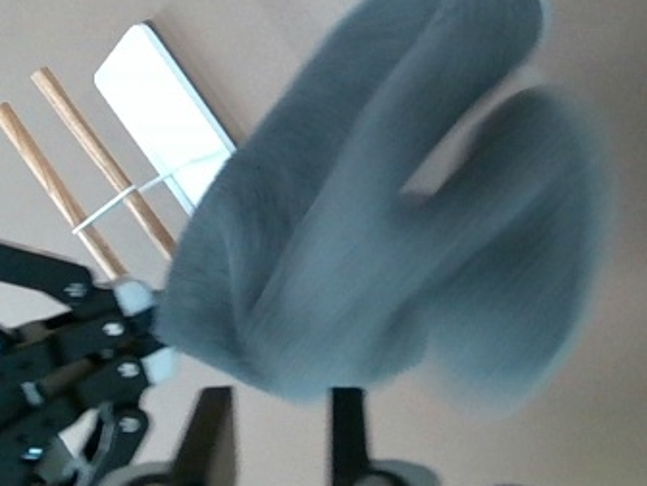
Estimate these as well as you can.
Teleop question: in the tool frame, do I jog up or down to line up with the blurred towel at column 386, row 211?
The gripper should go up.

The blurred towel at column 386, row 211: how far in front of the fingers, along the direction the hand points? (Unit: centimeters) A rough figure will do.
About 3cm along the axis.

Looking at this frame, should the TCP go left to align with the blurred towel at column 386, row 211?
No

